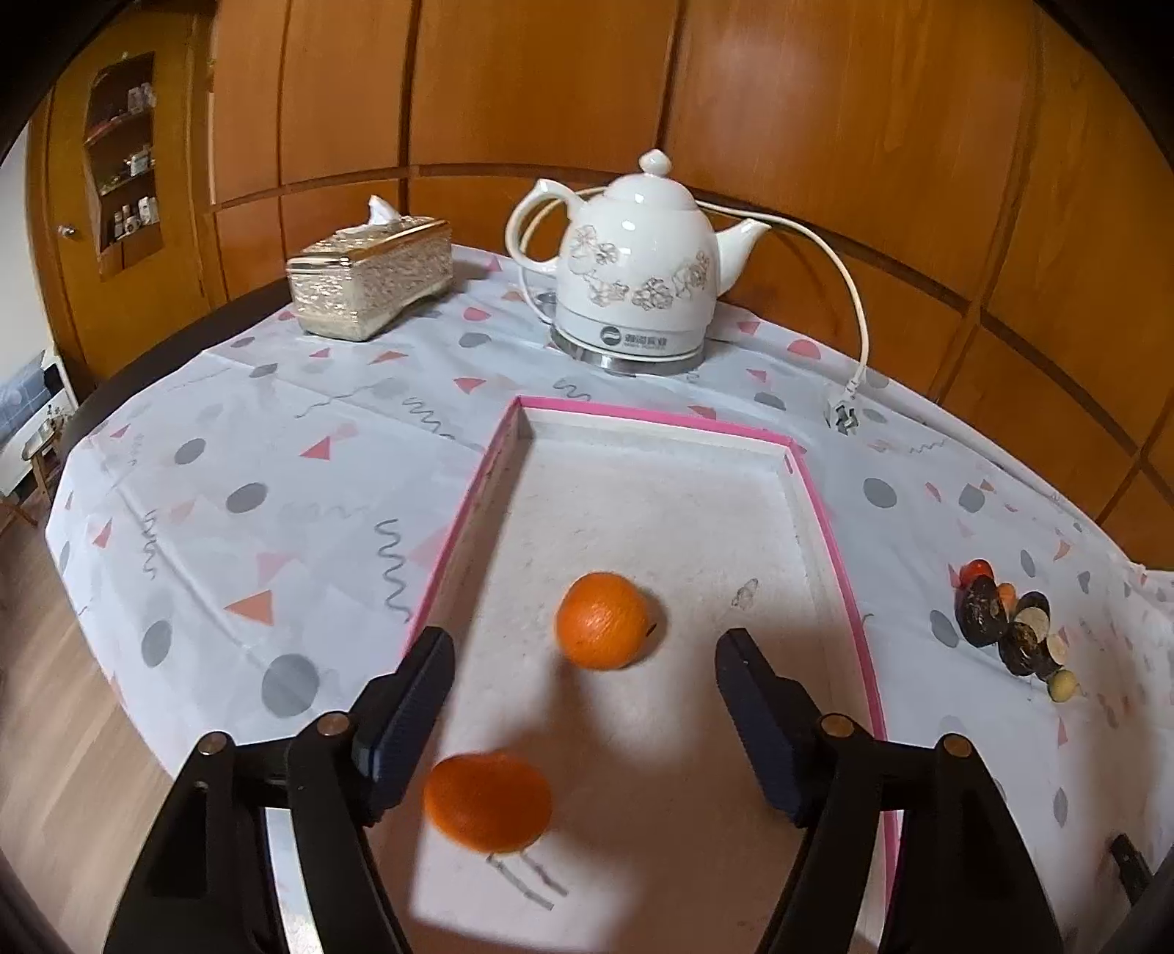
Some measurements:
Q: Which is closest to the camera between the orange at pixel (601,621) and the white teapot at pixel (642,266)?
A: the orange
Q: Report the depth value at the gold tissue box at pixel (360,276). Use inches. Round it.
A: 14 inches
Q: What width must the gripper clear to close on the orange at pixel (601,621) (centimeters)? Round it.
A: 3 centimeters
